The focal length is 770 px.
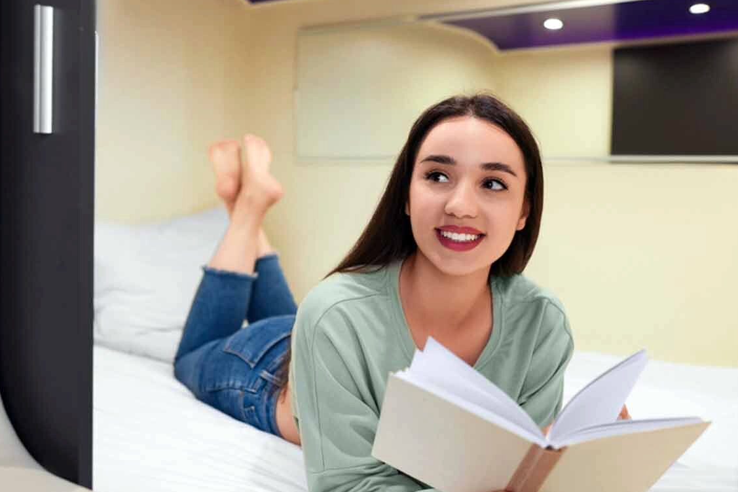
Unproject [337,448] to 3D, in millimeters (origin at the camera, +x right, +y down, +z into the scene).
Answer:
(-45, 287, 1085)

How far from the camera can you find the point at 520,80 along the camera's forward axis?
2572mm

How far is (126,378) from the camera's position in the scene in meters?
1.96

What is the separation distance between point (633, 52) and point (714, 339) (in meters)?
0.91

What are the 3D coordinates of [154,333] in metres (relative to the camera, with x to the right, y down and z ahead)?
(-0.64, 0.26, 2.28)

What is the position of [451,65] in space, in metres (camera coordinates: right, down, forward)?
(0.30, -0.65, 2.77)

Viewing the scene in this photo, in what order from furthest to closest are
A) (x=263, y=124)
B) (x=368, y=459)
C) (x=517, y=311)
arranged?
1. (x=263, y=124)
2. (x=517, y=311)
3. (x=368, y=459)

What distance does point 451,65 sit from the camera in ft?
9.07

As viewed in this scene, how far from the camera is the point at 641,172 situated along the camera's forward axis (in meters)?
2.37

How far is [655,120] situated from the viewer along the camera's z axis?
2340 mm

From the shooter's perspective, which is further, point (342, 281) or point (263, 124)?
point (263, 124)

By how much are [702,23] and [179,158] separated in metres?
1.97

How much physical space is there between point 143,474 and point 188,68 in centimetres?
216

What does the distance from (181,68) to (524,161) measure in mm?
2239

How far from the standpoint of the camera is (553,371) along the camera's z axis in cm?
123

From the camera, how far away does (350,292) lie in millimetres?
1162

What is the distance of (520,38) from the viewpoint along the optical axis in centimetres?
257

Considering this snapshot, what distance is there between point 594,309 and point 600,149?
51 cm

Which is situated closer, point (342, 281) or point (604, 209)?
point (342, 281)

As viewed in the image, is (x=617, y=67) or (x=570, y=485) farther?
(x=617, y=67)

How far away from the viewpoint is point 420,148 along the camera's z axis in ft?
3.79

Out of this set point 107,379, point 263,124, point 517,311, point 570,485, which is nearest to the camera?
point 570,485

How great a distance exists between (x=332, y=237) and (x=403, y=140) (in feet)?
1.68
